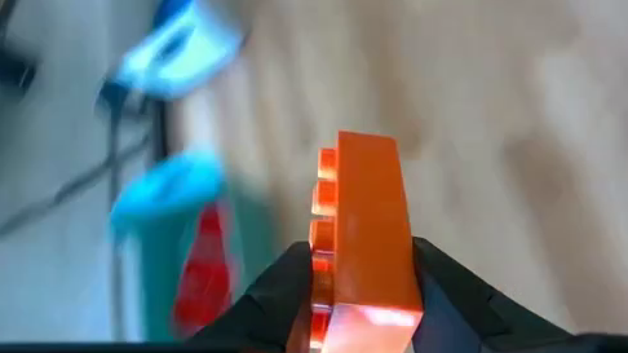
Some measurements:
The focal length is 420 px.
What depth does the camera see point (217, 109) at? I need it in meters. 0.462 m
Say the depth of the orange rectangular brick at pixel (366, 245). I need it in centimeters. 9.9 cm
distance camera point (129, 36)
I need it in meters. 0.487 m
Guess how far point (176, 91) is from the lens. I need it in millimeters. 490 mm
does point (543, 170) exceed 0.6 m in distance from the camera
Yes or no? no
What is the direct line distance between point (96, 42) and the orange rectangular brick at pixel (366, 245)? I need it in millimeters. 2869 mm
